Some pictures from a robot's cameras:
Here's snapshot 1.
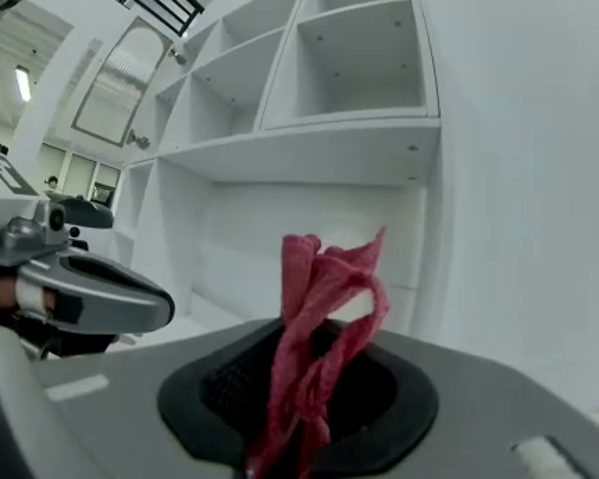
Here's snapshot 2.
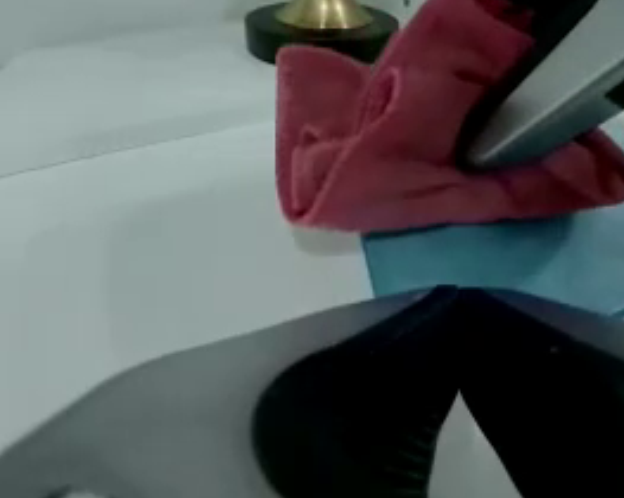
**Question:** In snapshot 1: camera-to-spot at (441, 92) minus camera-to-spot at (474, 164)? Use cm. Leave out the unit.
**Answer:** -16.4

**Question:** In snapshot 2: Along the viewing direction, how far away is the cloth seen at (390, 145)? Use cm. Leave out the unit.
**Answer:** 10.5

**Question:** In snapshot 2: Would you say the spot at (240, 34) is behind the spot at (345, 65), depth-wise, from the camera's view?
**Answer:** Yes

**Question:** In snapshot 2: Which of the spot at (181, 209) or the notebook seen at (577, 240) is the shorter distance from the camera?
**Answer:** notebook seen at (577, 240)

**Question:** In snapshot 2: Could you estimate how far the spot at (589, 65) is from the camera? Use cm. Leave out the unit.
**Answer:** 6.1

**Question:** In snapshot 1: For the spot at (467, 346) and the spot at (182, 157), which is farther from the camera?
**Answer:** spot at (182, 157)

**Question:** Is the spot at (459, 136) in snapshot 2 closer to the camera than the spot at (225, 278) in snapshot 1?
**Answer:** Yes

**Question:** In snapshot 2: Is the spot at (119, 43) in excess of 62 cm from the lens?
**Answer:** No

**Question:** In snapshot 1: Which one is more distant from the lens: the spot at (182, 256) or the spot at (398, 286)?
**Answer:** spot at (182, 256)

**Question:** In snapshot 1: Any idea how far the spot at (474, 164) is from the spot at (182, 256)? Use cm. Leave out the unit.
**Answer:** 84.1

